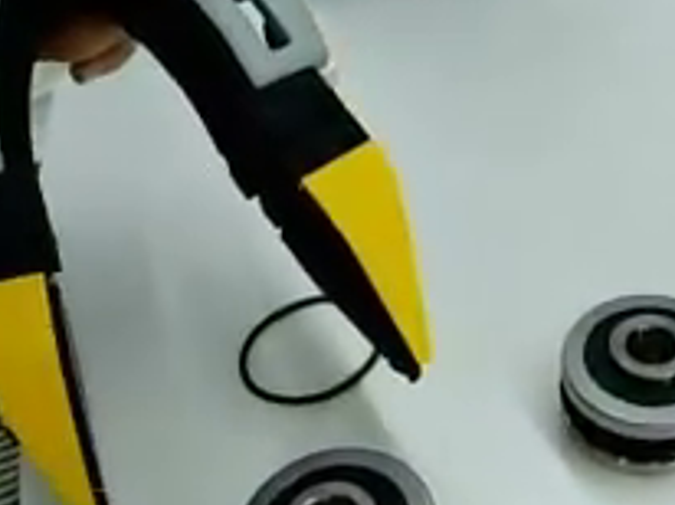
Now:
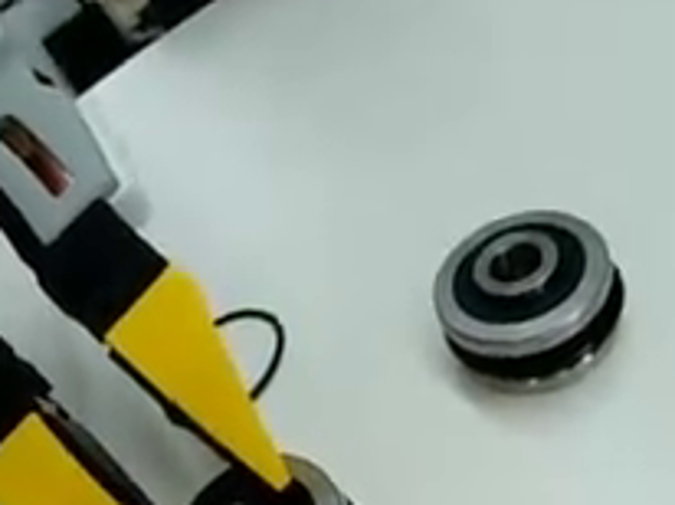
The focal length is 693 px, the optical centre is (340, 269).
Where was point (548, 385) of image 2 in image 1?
[641, 472]
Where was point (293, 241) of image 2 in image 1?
hidden
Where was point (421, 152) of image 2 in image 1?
[554, 191]
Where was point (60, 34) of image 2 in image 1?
out of view
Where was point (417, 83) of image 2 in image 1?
[560, 118]
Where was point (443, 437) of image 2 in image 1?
[532, 492]
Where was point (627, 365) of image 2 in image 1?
out of view
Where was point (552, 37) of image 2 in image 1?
out of view
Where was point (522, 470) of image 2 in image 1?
out of view
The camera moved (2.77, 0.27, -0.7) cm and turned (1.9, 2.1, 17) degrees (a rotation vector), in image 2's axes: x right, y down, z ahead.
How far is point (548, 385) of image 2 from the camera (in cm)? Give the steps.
Same point in image 1: (641, 472)
Lens distortion: too large to triangulate
Estimated depth ≈ 15.0 cm
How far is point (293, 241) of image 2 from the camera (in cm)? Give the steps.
Same point in image 1: hidden, so can't triangulate
Estimated depth ≈ 23.9 cm
